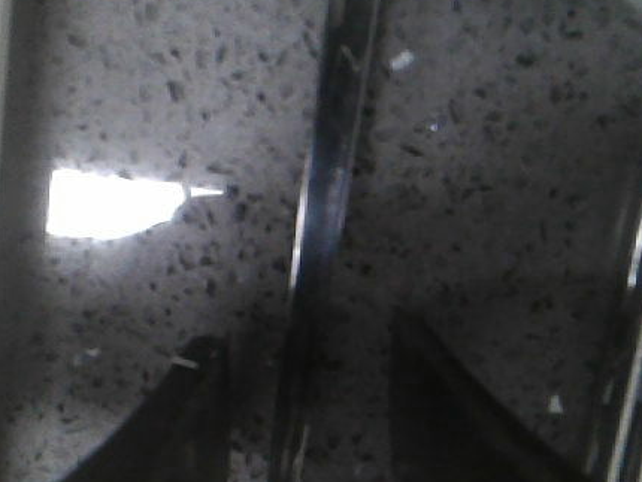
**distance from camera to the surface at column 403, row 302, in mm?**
approx. 126 mm

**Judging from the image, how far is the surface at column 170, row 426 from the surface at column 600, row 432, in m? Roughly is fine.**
approx. 0.08 m

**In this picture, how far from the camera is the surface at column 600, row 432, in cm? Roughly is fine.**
approx. 13 cm

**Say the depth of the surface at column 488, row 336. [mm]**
approx. 128 mm

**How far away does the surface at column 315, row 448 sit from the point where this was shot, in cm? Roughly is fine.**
approx. 13 cm

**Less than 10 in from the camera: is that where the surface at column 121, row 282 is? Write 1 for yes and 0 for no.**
1

